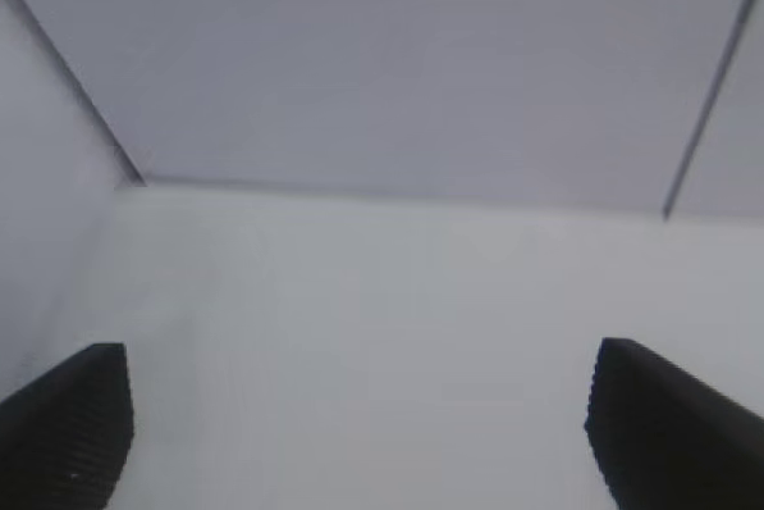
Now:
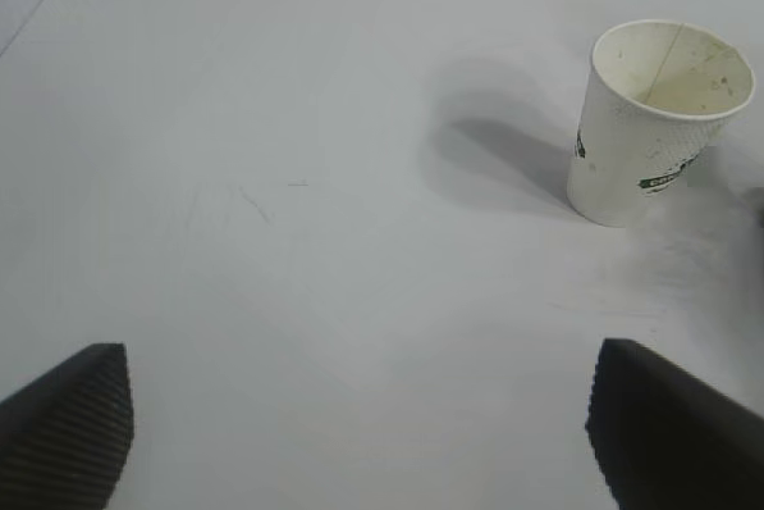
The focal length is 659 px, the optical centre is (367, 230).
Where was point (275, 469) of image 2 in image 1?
out of view
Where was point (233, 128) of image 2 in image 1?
out of view
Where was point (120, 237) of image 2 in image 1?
out of view
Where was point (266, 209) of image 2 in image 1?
out of view
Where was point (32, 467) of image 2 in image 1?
on the gripper
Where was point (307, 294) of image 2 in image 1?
out of view
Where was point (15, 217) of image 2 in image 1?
out of view
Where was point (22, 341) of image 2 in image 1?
out of view
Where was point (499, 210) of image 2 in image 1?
out of view
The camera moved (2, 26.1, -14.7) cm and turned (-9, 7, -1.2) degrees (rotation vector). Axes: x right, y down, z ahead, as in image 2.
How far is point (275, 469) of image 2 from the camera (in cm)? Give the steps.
Match in image 1: out of view, so can't triangulate
Estimated depth ≈ 34.0 cm
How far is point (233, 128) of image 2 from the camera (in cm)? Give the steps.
Match in image 1: out of view, so can't triangulate
Estimated depth ≈ 50.4 cm
